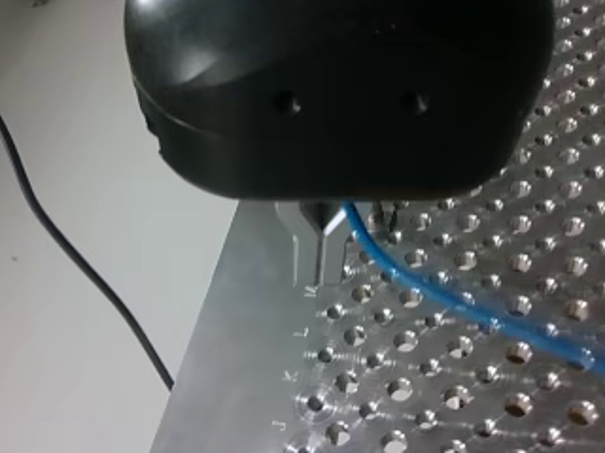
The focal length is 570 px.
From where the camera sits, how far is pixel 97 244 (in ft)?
4.249

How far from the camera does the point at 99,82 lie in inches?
66.71

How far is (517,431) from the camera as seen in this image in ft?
0.649

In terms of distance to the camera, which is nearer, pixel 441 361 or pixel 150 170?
pixel 441 361

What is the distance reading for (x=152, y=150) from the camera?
4.774 feet

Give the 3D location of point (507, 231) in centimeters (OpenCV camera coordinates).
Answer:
(8.7, 0.2, 24.8)

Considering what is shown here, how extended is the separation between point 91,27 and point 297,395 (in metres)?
1.964

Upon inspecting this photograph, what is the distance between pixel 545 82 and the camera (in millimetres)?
296

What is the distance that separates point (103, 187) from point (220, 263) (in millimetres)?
1233

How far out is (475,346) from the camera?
0.719ft

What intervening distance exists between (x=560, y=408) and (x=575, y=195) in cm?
9.6

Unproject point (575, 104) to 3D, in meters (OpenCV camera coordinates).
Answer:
(0.130, -0.058, 0.283)

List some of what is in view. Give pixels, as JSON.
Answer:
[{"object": "black wire", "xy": [48, 227]}, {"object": "blue cable", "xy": [475, 316]}]

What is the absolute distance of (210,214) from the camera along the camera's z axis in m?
1.278

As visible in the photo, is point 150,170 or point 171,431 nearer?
point 171,431

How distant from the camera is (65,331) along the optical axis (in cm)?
115.6

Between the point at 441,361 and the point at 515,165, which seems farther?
the point at 515,165

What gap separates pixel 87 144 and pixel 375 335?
145.3 centimetres
